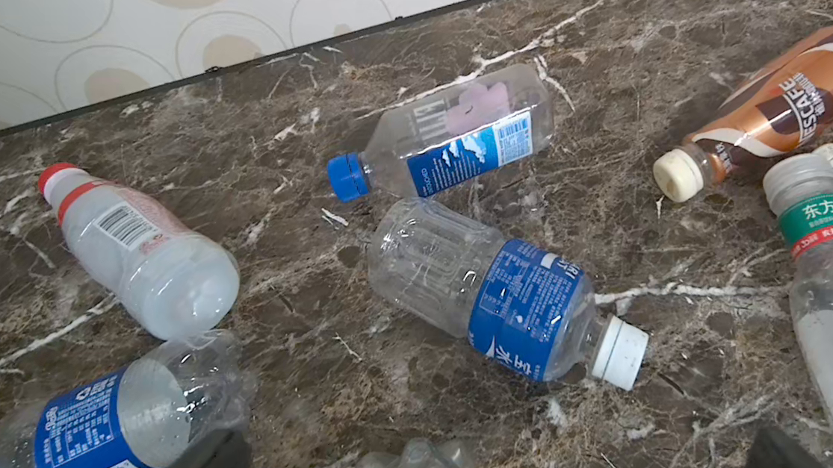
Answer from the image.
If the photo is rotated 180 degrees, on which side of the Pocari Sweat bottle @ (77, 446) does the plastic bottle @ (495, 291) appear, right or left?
left
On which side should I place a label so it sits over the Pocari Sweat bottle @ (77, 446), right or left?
left
